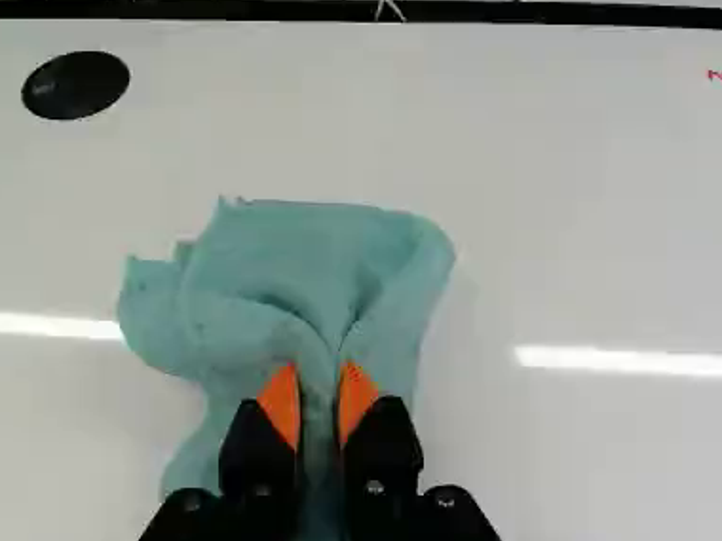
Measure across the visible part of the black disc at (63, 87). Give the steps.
True size ≈ 8.7 cm
Opposite edges: (24, 98), (127, 72)
Size in pixels = √((127 − 24)² + (98 − 72)²) = 106 px
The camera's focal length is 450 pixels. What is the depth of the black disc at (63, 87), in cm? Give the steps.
Distance from the camera = focal length × true size ÷ size in pixels = 450 × 8.7 ÷ 106 = 36.9 cm
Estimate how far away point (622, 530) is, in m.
0.220
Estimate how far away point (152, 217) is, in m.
0.317
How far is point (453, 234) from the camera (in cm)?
30.7
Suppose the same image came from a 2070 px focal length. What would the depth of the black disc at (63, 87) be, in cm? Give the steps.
Distance from the camera = focal length × true size ÷ size in pixels = 2070 × 8.7 ÷ 106 = 169.9 cm
